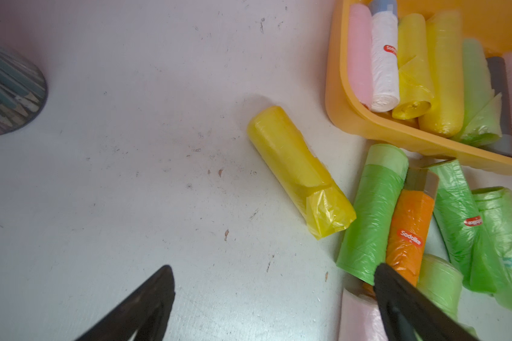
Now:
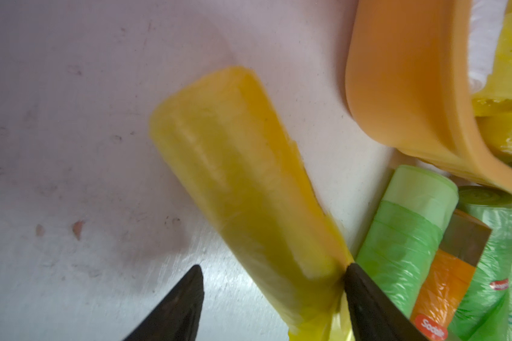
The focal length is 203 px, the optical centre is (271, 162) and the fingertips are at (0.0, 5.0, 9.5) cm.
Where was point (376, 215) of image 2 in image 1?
[361, 176]
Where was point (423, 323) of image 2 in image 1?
[401, 233]
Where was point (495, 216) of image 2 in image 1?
[445, 171]
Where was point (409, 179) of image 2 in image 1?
[374, 151]
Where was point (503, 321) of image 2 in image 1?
[490, 255]
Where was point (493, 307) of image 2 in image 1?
[474, 240]
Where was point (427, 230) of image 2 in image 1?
[385, 171]
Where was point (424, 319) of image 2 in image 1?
[402, 230]
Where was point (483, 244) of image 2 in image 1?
[435, 183]
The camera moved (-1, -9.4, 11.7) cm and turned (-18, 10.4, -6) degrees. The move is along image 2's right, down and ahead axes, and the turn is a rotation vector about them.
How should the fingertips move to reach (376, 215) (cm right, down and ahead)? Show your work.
Same point in image 1: (361, 176)
Lens distortion: small
Without the rotation = (361, 176) rotated by (18, -10.4, 6) degrees = (322, 119)
Shift in y = 119 - 215 = -96 px
Pixels from centre = 119 - 162 = -43 px
Depth = (focal length * move down - pixels from centre * move ahead) / shift = (203 * (-9.4) - (-43) * 11.7) / (-96) = (-1908.2 - (-503.1)) / (-96) = -1405.1 / (-96) = 14.6 cm
Right of the camera ~ 7.5 cm
Down from the camera ~ 3.6 cm
Offset = (right, down, depth) - fingertips = (7.5, 3.6, 14.6) - (0.0, 5.0, 9.5) = (7.5, -1.4, 5.1) cm
Between the fingers? no
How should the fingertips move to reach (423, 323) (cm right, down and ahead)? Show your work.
Same point in image 1: (401, 233)
Lens distortion: small
Without the rotation = (401, 233) rotated by (18, -10.4, 6) degrees = (344, 173)
Shift in y = 173 - 323 = -150 px
Pixels from centre = 173 - 162 = 11 px
Depth = (focal length * move down - pixels from centre * move ahead) / shift = (203 * (-9.4) - 11 * 11.7) / (-150) = (-1908.2 - 128.7) / (-150) = -2036.9 / (-150) = 13.6 cm
Right of the camera ~ 10.2 cm
Down from the camera ~ 10.1 cm
Offset = (right, down, depth) - fingertips = (10.2, 10.1, 13.6) - (0.0, 5.0, 9.5) = (10.2, 5.1, 4.1) cm
Between the fingers? no
